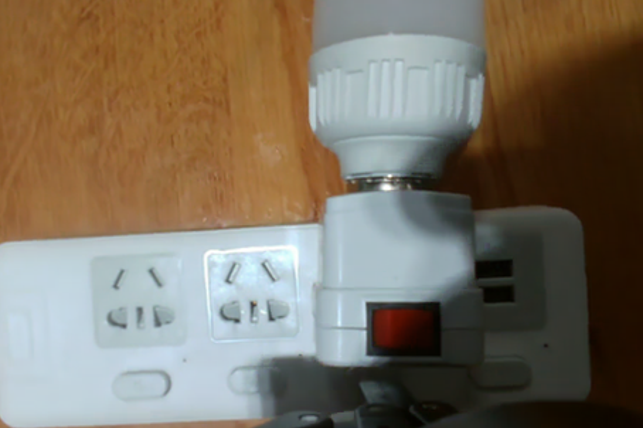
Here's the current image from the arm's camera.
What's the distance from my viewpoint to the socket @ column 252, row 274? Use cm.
22.9cm.

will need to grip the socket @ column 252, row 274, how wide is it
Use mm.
About 33mm.

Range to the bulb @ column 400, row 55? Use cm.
Around 16.1cm.

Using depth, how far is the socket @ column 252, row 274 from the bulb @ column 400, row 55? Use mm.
It's about 97mm.

